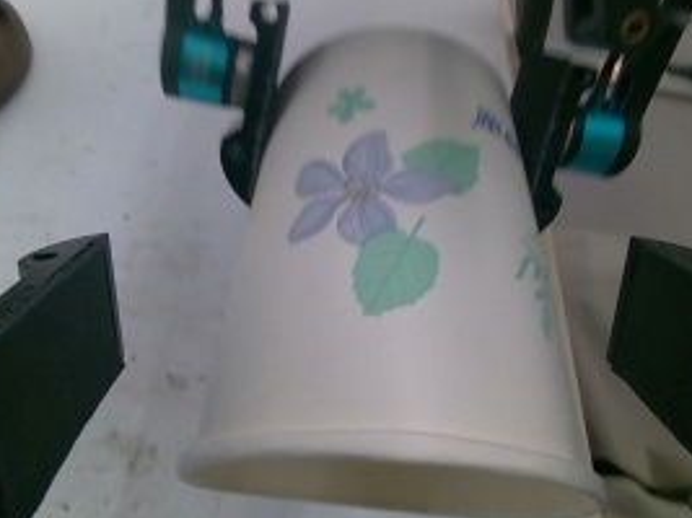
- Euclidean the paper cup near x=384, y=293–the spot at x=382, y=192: 16 mm
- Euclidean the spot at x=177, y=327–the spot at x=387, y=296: 177 mm
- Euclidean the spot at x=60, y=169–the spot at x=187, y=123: 67 mm
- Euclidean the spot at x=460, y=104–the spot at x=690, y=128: 1346 mm
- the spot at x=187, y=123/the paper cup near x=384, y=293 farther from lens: The spot at x=187, y=123
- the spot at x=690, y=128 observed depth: 1219 mm
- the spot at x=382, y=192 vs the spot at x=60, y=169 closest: The spot at x=382, y=192
